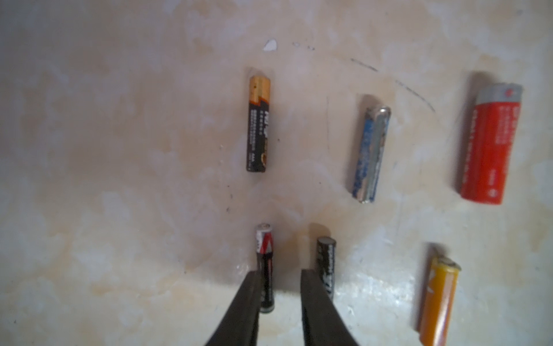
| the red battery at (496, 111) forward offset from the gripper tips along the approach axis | 2.2 centimetres |
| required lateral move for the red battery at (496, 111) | right |
